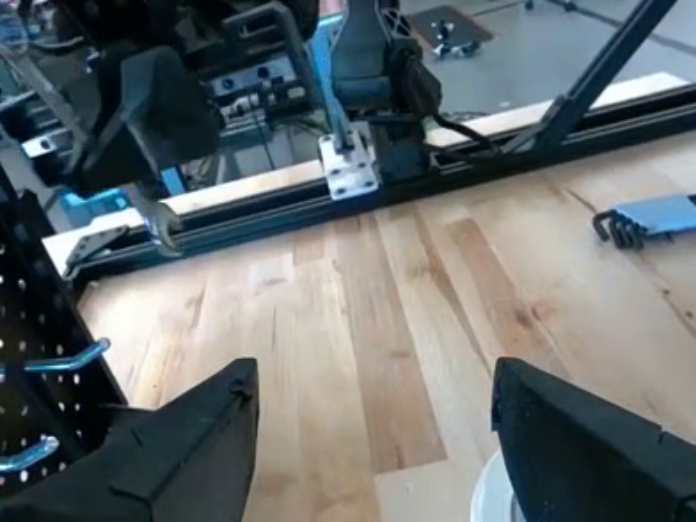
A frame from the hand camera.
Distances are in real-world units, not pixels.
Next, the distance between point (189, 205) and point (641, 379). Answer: 0.55 m
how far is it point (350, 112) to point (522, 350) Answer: 0.30 m
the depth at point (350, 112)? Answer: 0.58 m
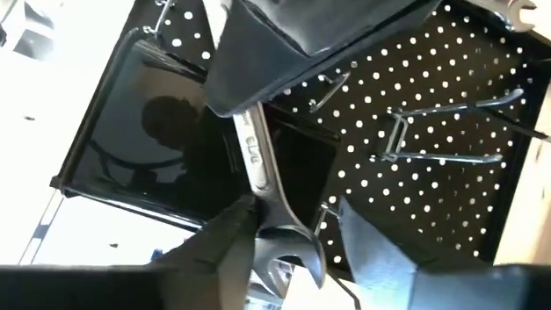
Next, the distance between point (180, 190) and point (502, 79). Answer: 0.35 m
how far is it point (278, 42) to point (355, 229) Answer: 0.06 m
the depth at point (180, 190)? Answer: 0.16 m
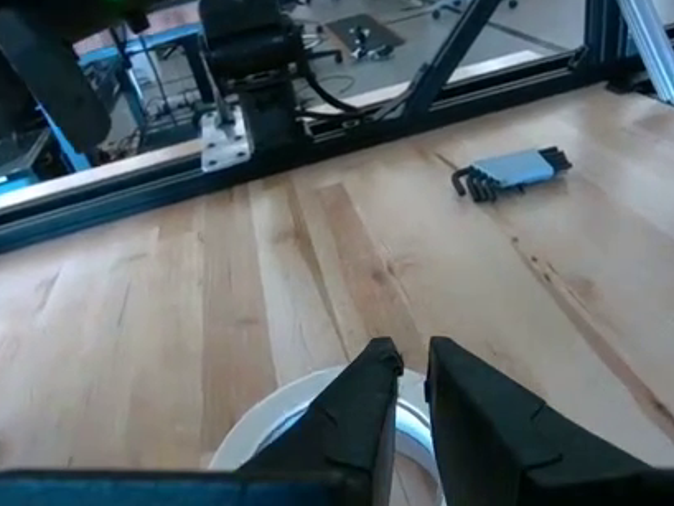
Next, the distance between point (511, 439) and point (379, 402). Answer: 0.02 m
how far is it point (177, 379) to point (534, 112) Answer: 0.43 m
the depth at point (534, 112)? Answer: 0.54 m
